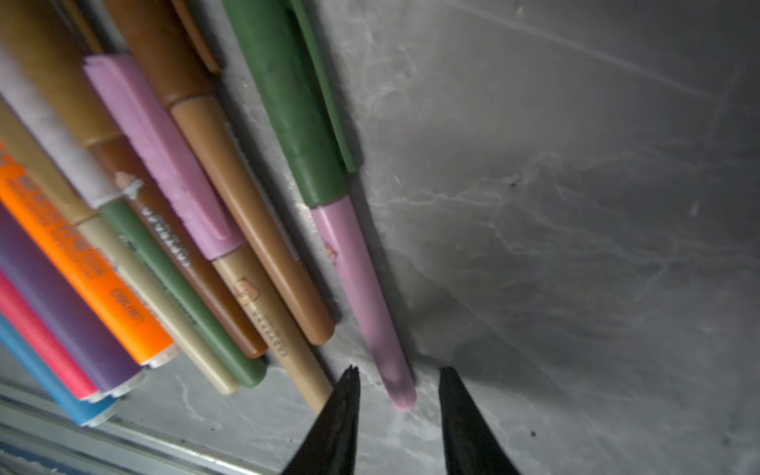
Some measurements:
What does the pink cap at pixel x=114, y=73 measure across?
0.014 m

